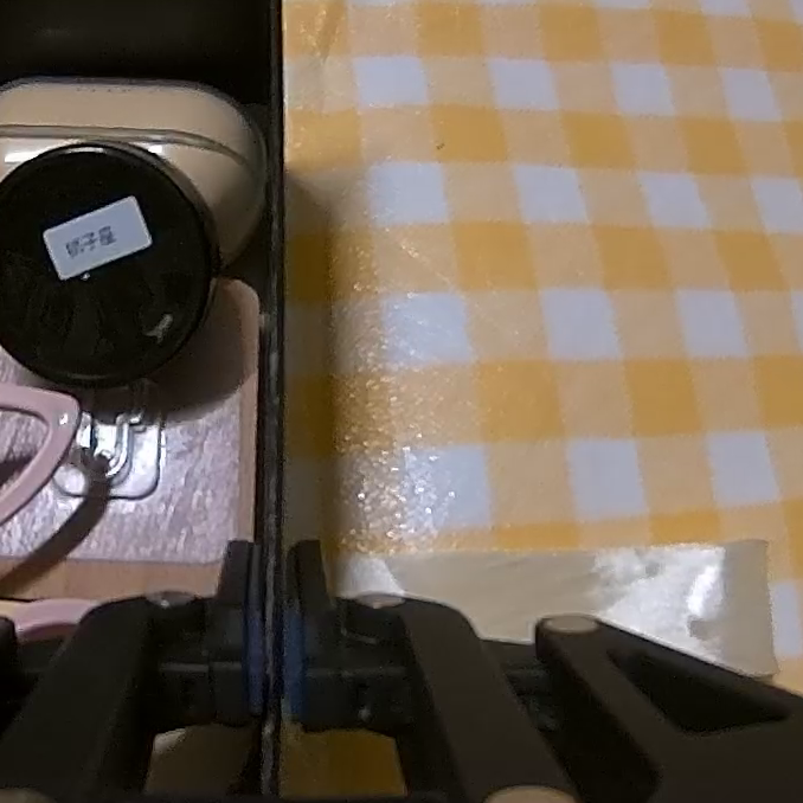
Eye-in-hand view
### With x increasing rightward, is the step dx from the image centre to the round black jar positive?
no

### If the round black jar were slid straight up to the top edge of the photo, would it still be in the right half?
no

